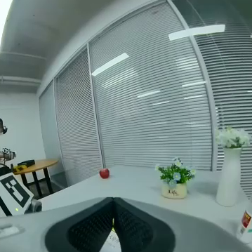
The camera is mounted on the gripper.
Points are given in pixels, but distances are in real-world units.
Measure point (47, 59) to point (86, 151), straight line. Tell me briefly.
Straight line: 100.7 inches.
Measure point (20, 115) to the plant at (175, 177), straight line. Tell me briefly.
Straight line: 135.4 inches.
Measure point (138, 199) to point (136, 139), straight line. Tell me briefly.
Straight line: 23.4 inches.
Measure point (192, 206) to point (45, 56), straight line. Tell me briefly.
Straight line: 149.9 inches.
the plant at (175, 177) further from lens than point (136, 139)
no
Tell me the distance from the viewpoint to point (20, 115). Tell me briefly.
Point (20, 115) sits about 80.3 inches away.
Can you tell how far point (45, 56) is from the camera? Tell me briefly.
I'd say 87.1 inches.
